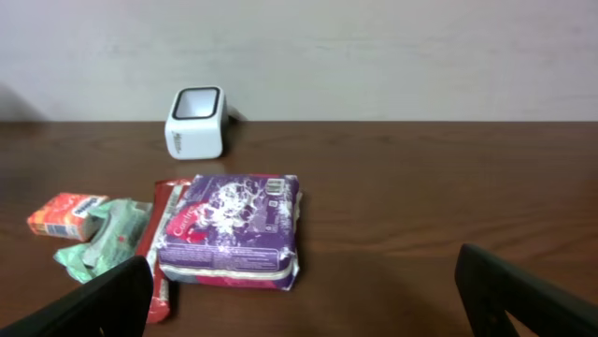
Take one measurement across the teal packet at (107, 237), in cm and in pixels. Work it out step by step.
Physical size ≈ 9.3 cm
Endpoints: (75, 278), (136, 201)
Size in pixels = √((136 - 75)² + (278 - 201)²) = 98 px
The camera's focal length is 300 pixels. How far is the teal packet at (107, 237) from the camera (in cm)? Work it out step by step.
Depth = focal length × physical size / size in pixels = 300 × 9.3 / 98 = 28.5 cm
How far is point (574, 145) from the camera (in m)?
0.484
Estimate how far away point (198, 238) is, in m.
0.259
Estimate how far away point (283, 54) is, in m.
0.541
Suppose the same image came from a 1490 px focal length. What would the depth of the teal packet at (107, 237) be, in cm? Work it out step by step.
Depth = focal length × physical size / size in pixels = 1490 × 9.3 / 98 = 141.4 cm
